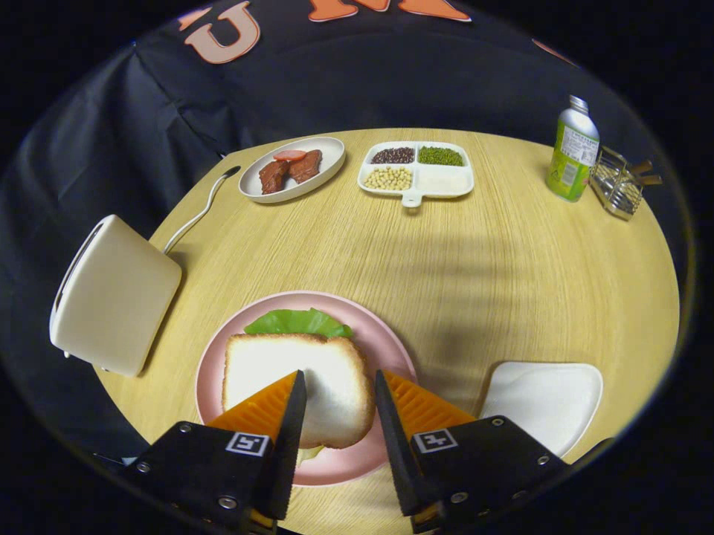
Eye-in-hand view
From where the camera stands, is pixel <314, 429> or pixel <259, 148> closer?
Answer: Pixel <314, 429>.
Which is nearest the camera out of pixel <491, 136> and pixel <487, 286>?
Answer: Pixel <487, 286>.
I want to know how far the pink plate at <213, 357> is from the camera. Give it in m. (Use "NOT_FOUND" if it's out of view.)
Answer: Approximately 0.194 meters.
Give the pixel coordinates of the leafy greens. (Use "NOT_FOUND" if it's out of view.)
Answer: <298, 322>
